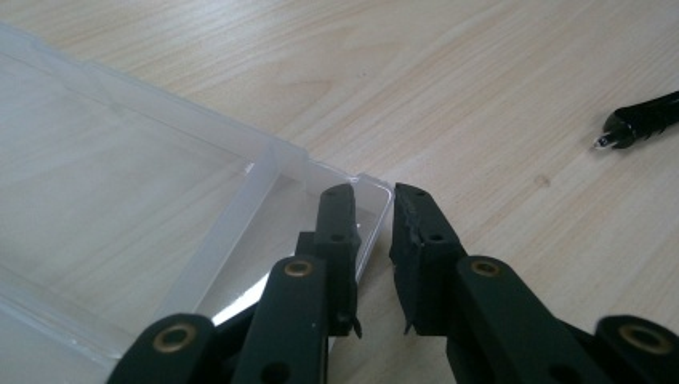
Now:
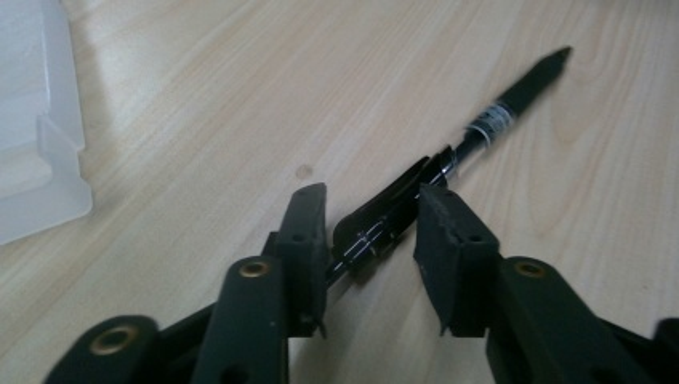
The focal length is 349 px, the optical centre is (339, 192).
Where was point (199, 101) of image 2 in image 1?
[452, 81]
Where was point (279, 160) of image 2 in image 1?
[521, 159]
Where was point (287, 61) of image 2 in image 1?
[535, 69]
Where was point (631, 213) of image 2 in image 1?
out of view
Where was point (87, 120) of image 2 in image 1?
[354, 68]
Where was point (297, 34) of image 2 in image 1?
[546, 45]
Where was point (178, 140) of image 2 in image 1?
[432, 110]
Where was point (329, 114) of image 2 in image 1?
[571, 131]
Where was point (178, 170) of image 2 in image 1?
[430, 137]
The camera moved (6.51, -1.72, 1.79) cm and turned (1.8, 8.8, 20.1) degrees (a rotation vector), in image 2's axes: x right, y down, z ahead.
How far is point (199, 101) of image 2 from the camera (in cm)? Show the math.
Same point in image 1: (452, 81)
Lens distortion: small
Corrected for the turn = (452, 81) rotated by (-1.8, -8.8, -20.1) degrees = (355, 74)
Shift in x = 355 - 199 = 156 px
Pixels from centre = 355 - 339 = 16 px
Depth = (focal length * move right - pixels from centre * move ahead) / shift = (349 * 6.51 - 16 * 1.79) / 156 = (2271.99 - 28.64) / 156 = 2243.35 / 156 = 14.4 cm
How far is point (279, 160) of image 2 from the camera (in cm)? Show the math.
Same point in image 1: (521, 159)
Lens distortion: small
Corrected for the turn = (521, 159) rotated by (-1.8, -8.8, -20.1) degrees = (439, 124)
Shift in x = 439 - 279 = 160 px
Pixels from centre = 439 - 339 = 100 px
Depth = (focal length * move right - pixels from centre * move ahead) / shift = (349 * 6.51 - 100 * 1.79) / 160 = (2271.99 - 179) / 160 = 2092.99 / 160 = 13.1 cm
